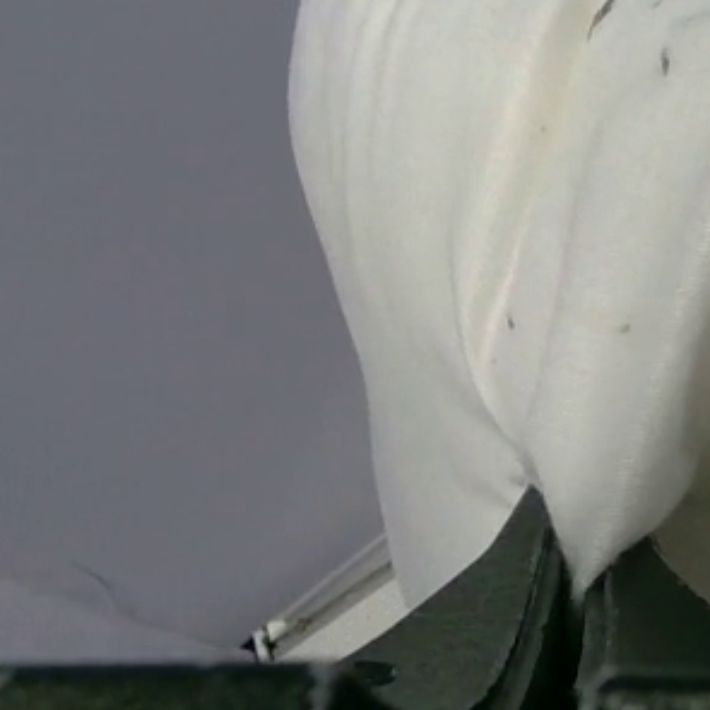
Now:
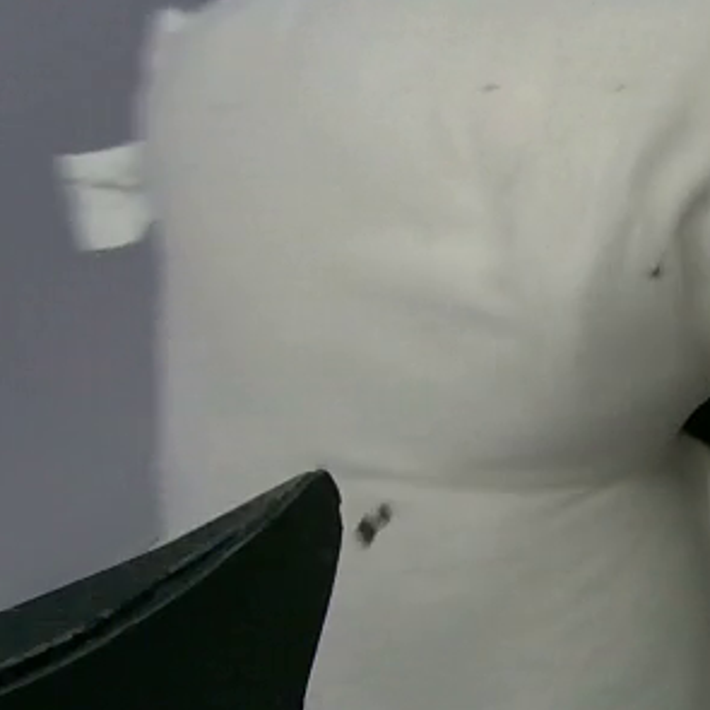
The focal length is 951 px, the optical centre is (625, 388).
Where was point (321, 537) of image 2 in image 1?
on the gripper
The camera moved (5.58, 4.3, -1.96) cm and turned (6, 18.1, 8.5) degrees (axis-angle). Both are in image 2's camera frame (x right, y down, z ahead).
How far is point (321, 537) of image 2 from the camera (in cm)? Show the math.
Match in image 1: it moves with the camera, so can't triangulate
Depth: about 14.0 cm
